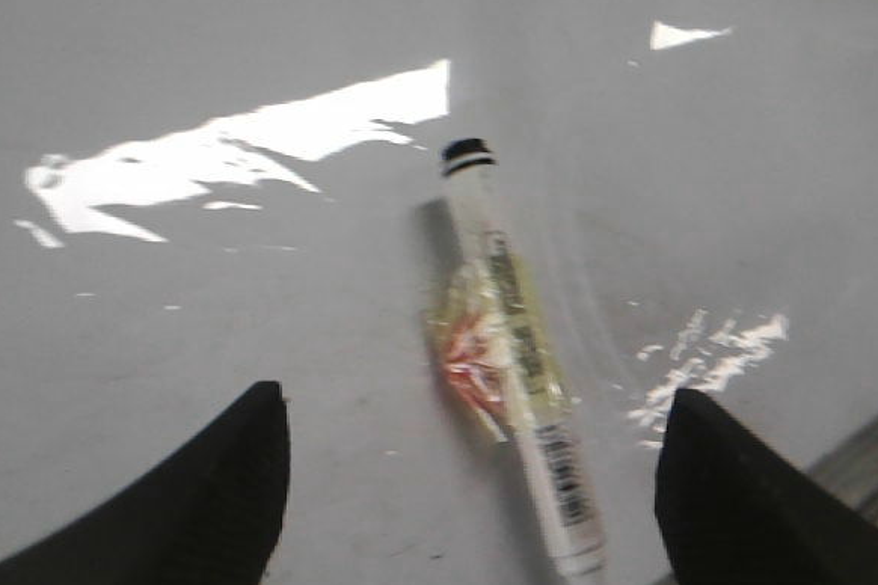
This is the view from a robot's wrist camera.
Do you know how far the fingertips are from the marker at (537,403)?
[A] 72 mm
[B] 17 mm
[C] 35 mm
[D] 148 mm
[A] 72 mm
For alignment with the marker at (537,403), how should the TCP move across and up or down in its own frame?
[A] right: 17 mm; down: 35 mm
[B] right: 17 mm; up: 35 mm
[A] right: 17 mm; down: 35 mm
